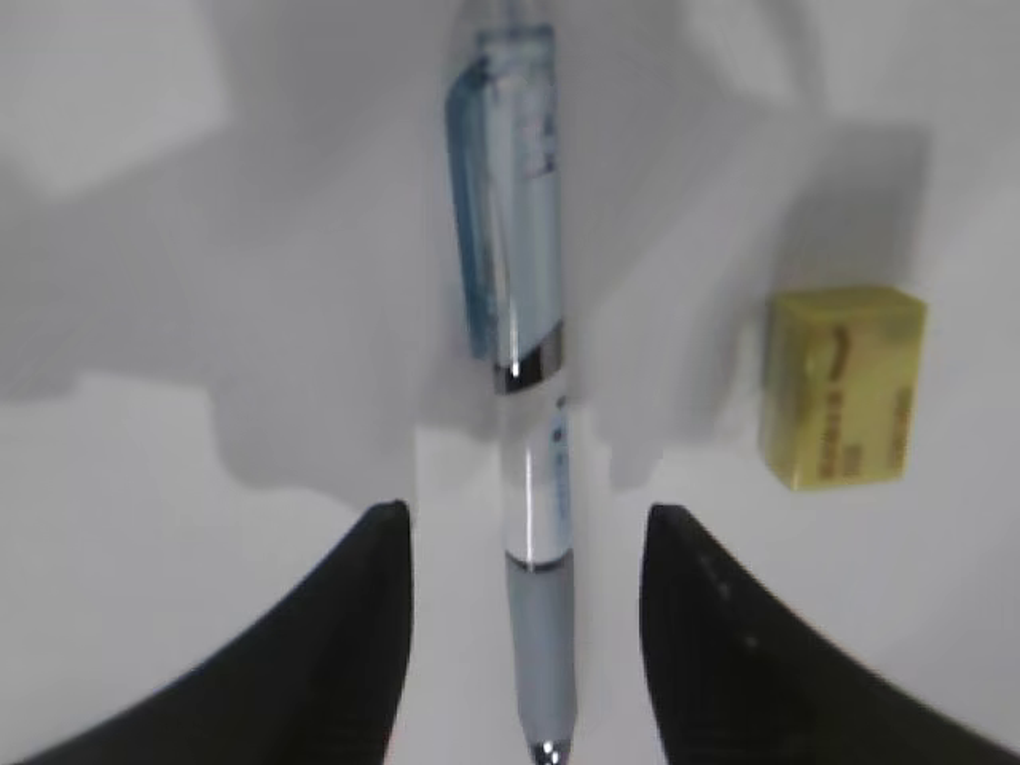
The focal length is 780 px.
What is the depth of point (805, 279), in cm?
13.2
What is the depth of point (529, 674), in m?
0.149
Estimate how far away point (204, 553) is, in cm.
13.3
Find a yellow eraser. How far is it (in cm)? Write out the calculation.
Pixel: (845, 346)
Opposite edges: (833, 485), (850, 288)
Size in the image = sqrt((850 - 833)**2 + (485 - 288)**2) = 198 px
True size ~ 3.3 cm
Depth = focal length * true size / size in the image = 780 * 3.3 / 198 = 13.0 cm
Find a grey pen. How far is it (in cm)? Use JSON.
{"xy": [501, 104], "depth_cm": 10.9}
